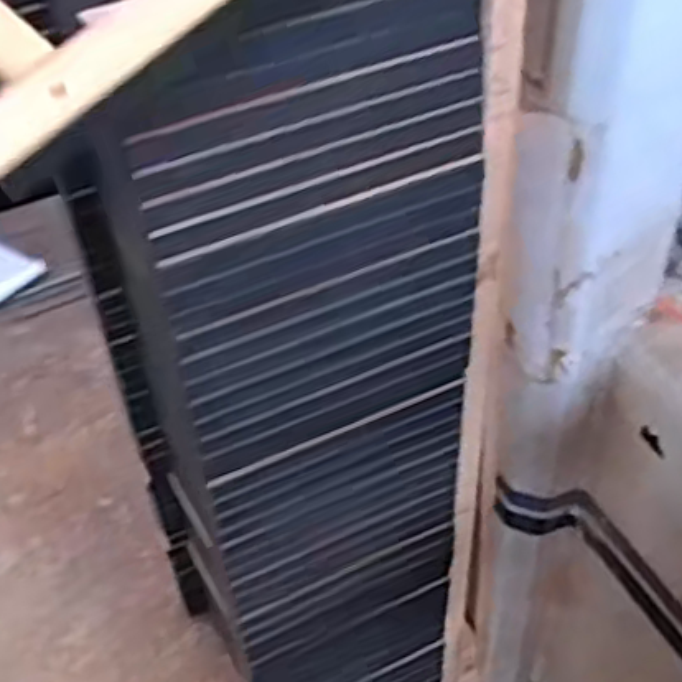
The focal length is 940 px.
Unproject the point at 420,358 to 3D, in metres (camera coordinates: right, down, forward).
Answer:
(0.048, 0.011, 0.574)

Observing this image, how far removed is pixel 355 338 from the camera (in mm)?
543

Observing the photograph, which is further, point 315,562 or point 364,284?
point 315,562

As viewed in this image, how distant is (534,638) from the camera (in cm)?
140.2

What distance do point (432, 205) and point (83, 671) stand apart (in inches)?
26.40

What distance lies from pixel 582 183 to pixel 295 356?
0.452m

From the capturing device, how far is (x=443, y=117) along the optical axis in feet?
1.577

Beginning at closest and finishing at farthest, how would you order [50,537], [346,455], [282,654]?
[346,455] → [282,654] → [50,537]

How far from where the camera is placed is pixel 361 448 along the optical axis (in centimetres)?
60.1

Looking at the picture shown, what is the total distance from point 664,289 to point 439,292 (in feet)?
1.867

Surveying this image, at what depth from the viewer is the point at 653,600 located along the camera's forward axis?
1098 mm

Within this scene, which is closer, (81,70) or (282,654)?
(81,70)

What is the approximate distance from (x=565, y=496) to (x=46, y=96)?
3.239 ft

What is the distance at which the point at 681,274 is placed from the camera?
1037mm

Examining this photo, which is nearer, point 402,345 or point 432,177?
point 432,177

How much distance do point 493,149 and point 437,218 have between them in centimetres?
4.5

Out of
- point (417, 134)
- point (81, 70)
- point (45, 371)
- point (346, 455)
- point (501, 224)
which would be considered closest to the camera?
point (81, 70)

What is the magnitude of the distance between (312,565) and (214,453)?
0.161m

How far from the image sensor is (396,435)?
61.1 centimetres

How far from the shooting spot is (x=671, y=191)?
0.896m

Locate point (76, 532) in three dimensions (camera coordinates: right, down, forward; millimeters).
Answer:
(-309, 224, 1076)

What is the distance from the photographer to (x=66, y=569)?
3.379 ft

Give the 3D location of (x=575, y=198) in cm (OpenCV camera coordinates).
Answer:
(21.3, -12.8, 88.4)
